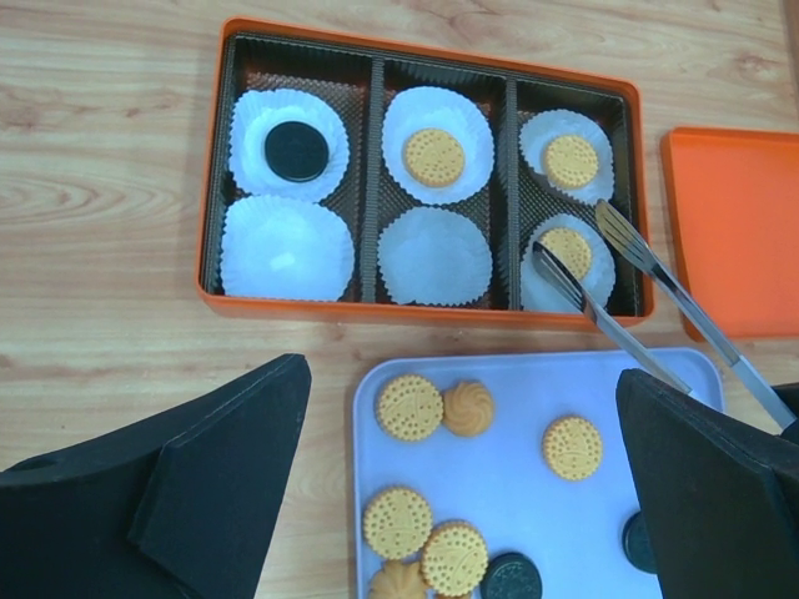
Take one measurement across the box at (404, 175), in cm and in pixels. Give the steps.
True size ≈ 32.2 cm
Edge pixels: (209, 161), (643, 193)
Apparent size = sqrt((643 - 209)^2 + (193 - 161)^2) = 435 px
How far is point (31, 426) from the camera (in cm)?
33.8
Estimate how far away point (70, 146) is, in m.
0.37
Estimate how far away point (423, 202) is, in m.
0.41
